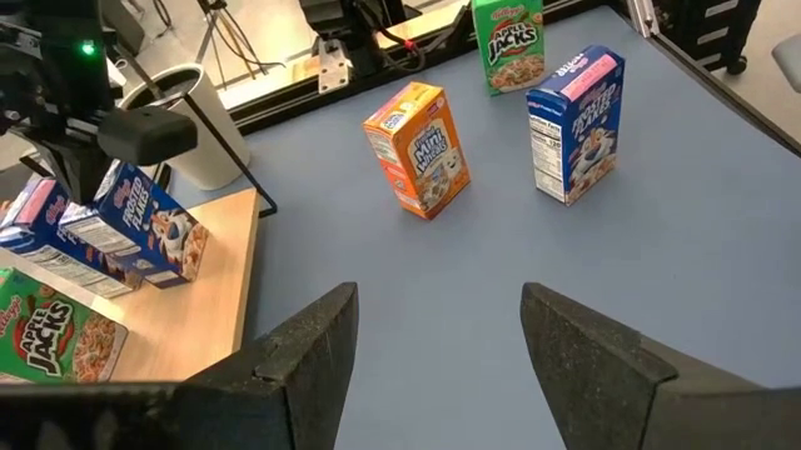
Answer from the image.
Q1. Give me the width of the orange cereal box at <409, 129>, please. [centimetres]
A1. 7.9

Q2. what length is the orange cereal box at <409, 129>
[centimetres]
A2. 12.4

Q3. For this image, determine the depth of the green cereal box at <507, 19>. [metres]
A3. 0.453

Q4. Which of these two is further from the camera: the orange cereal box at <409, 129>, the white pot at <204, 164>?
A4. white pot

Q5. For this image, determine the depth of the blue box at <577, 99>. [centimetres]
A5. 31.1

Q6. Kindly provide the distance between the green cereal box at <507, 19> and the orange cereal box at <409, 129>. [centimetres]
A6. 20.6

